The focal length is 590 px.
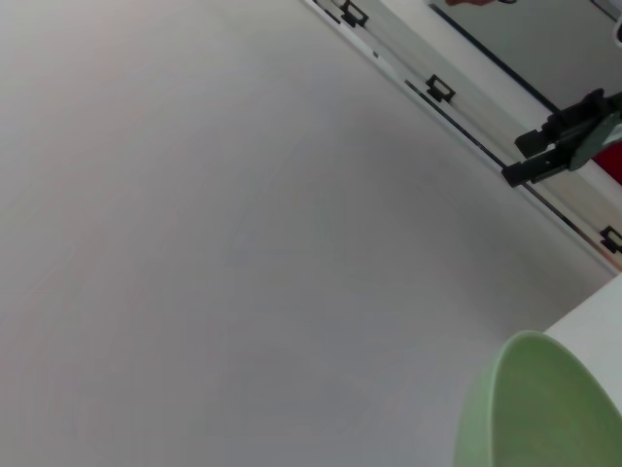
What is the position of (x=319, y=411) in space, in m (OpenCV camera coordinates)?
(0.015, 0.180, 0.612)

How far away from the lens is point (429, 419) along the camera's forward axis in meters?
0.712

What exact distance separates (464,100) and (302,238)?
1.631 metres

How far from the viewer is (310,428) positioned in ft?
1.936

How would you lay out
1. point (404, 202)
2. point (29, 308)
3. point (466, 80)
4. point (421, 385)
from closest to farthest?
1. point (29, 308)
2. point (421, 385)
3. point (404, 202)
4. point (466, 80)

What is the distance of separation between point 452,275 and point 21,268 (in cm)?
65.8

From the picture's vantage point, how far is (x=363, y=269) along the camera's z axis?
0.822 metres

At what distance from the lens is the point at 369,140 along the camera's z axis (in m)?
1.099

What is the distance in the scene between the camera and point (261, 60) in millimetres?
1054

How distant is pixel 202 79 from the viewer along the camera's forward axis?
896mm

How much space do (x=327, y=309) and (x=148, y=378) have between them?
0.263 meters

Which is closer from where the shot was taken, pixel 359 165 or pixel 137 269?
pixel 137 269

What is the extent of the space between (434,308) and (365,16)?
1662 mm

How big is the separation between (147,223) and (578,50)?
2.517 m

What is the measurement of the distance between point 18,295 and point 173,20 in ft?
2.040

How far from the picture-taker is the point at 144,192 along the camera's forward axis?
2.135 ft

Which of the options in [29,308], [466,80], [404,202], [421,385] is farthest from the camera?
[466,80]

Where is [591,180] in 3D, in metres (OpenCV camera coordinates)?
(0.743, -0.144, 1.549)

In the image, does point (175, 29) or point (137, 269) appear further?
point (175, 29)

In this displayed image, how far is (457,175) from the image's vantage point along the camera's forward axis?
1229 millimetres

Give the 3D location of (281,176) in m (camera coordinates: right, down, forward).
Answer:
(-0.033, -0.085, 0.845)

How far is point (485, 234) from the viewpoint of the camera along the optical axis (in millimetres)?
1125

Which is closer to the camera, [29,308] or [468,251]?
[29,308]
